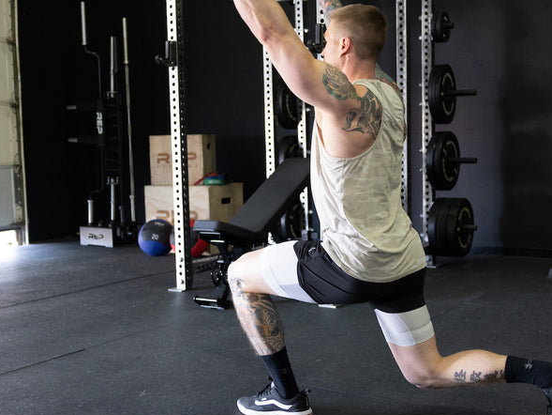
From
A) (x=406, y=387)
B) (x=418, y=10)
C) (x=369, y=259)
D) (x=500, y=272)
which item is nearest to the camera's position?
(x=369, y=259)

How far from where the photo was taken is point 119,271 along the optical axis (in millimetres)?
5110

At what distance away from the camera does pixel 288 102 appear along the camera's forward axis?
497cm

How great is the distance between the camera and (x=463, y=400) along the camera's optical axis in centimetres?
245

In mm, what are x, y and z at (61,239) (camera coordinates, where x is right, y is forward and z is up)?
(-1992, 6921, -301)

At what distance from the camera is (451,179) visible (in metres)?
4.86

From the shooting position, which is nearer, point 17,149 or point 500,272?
point 500,272

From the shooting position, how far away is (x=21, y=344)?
331 centimetres

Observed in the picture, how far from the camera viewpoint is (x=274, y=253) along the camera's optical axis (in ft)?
7.17

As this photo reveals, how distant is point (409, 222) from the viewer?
2131mm

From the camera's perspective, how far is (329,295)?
205 cm

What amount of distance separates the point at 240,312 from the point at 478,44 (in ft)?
12.5

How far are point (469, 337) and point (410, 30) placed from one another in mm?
2787

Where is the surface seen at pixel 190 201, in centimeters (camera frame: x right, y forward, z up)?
(-70, 606, 5)

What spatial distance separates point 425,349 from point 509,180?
3479mm

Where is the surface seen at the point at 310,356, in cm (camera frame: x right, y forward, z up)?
(14, 301, -61)

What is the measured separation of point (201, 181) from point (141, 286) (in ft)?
5.56

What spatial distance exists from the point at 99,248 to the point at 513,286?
3.50 metres

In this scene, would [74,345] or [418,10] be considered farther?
[418,10]

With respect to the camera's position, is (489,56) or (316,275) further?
(489,56)

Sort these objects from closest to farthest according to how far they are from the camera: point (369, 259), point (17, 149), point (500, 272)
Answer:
point (369, 259), point (500, 272), point (17, 149)

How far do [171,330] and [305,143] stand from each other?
5.35ft

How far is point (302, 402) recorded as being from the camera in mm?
2298
